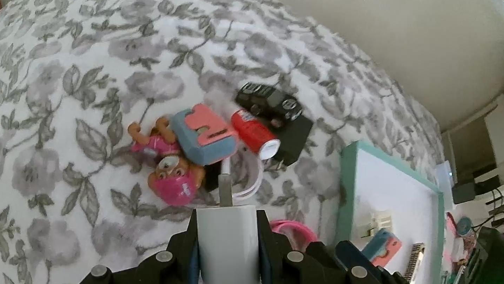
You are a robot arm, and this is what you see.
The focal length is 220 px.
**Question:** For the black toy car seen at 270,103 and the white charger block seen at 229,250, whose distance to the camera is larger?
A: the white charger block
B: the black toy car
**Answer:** B

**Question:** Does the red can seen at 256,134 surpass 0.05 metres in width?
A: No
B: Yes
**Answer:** A

